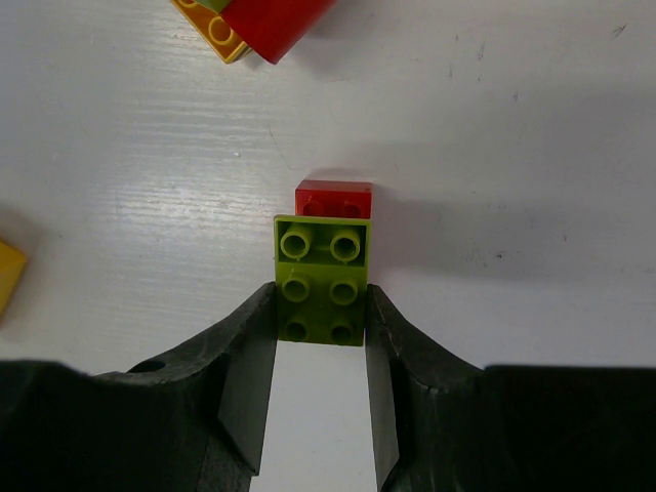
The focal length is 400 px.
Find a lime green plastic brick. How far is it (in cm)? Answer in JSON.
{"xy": [322, 251], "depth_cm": 14.5}
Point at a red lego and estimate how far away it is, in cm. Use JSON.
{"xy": [320, 199], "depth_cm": 15.8}
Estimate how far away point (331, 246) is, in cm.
13.6
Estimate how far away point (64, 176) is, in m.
0.19
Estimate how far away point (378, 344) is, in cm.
9.4
